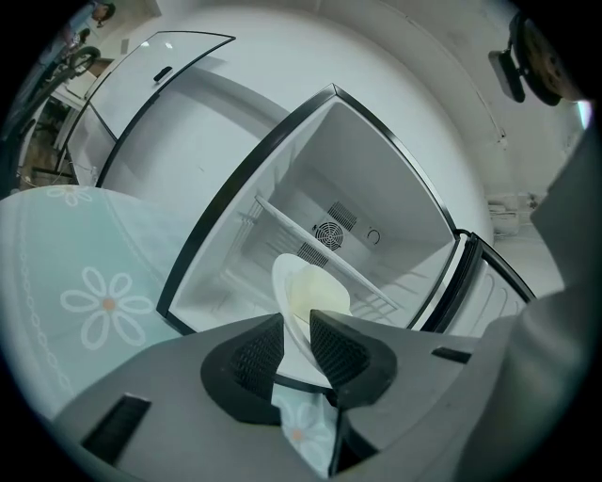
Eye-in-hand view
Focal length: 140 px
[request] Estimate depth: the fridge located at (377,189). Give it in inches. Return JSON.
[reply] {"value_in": 11.4}
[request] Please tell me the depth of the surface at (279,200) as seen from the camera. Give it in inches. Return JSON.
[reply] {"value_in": 14.2}
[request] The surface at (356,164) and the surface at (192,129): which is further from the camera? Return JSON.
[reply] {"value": "surface at (192,129)"}
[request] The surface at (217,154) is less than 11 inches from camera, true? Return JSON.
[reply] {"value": false}
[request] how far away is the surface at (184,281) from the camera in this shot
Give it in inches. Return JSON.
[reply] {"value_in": 6.2}
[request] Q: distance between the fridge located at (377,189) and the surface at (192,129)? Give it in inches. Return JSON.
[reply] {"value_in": 44.8}
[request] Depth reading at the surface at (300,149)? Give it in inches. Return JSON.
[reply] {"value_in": 8.3}
